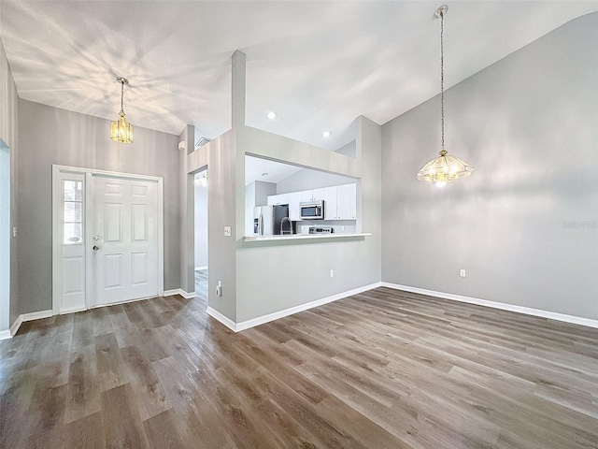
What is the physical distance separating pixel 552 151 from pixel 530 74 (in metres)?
1.20

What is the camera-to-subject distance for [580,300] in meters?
3.35

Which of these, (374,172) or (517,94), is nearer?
(517,94)

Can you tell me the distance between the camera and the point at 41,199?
136 inches

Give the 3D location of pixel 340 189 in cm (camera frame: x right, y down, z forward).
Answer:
(92, -77, 552)

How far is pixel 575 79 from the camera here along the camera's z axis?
11.1 feet

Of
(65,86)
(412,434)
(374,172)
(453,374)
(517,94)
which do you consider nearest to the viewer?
(412,434)

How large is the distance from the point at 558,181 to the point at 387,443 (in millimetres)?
4148

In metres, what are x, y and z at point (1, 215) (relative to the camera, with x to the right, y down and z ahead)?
(-3.37, -0.10, 2.83)

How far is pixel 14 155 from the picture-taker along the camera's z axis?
306cm

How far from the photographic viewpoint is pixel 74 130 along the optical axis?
369 centimetres

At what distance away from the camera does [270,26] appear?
2672 millimetres

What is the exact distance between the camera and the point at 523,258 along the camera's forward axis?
3762 millimetres

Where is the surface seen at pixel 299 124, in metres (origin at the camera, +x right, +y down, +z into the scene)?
(0.01, -1.87, 4.70)

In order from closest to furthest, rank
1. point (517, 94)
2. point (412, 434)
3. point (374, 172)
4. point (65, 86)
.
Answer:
1. point (412, 434)
2. point (65, 86)
3. point (517, 94)
4. point (374, 172)

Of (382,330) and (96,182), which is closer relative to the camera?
(382,330)

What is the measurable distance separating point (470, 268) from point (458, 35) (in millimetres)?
3508

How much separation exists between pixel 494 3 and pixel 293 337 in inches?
182

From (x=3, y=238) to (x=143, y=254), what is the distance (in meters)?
1.69

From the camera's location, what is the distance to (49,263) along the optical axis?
11.5 ft

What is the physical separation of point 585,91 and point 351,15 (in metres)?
3.32

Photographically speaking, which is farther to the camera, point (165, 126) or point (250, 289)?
point (165, 126)

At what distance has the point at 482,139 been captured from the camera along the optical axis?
4.11 m
